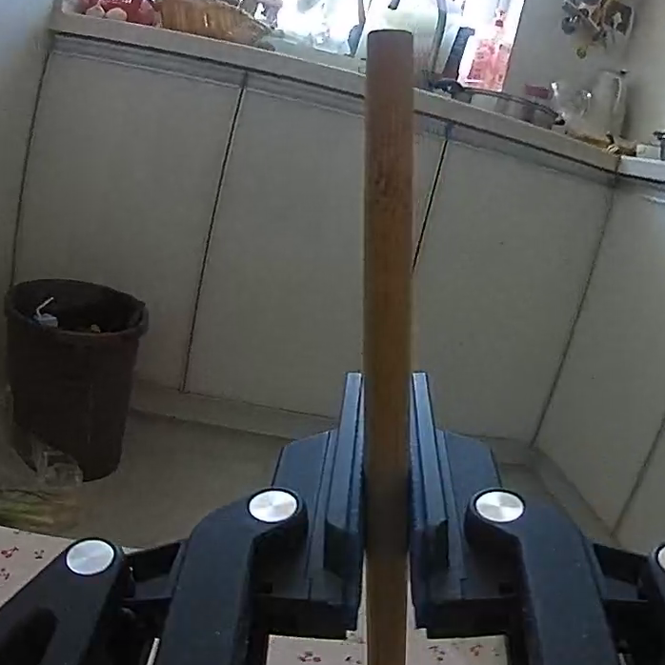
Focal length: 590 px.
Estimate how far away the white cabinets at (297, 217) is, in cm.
118.9
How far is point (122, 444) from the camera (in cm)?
101.1
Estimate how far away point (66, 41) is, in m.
0.947
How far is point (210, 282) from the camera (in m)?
1.097
